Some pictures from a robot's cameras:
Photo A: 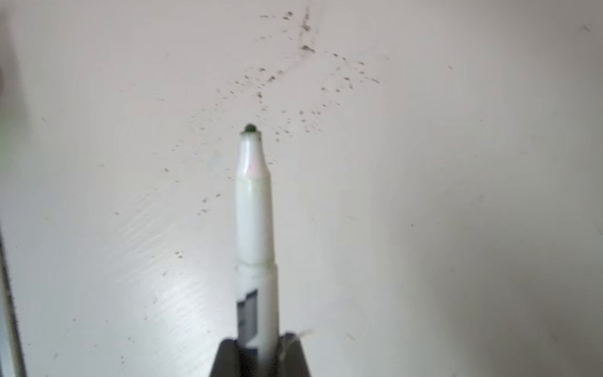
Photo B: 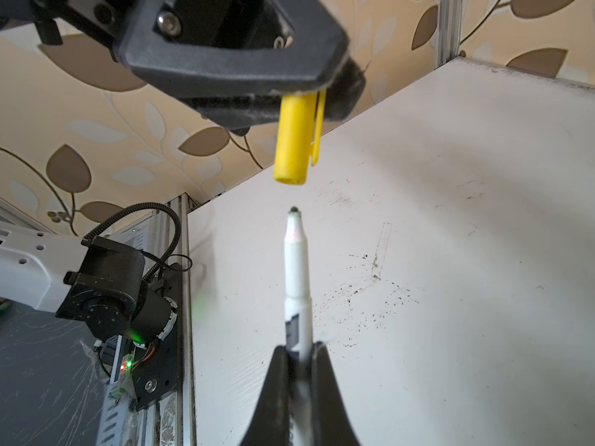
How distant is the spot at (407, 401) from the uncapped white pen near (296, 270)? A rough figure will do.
~231 millimeters.

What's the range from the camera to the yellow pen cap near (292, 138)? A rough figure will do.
~78 millimeters.

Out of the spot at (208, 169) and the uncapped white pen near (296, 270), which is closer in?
The uncapped white pen near (296, 270).

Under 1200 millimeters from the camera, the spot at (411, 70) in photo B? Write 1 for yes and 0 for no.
1

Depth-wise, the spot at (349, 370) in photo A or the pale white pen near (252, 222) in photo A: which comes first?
The pale white pen near (252, 222) in photo A.

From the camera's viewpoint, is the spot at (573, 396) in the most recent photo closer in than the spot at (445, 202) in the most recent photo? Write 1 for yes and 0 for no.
1

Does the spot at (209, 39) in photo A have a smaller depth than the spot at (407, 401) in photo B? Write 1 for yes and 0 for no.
0

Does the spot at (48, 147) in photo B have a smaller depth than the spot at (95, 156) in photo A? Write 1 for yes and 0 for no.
0

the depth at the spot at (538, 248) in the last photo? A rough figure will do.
~275 millimeters.

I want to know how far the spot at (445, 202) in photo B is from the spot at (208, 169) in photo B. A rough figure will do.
~500 millimeters.

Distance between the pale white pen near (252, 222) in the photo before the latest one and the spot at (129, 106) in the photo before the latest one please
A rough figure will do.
~240 millimeters.

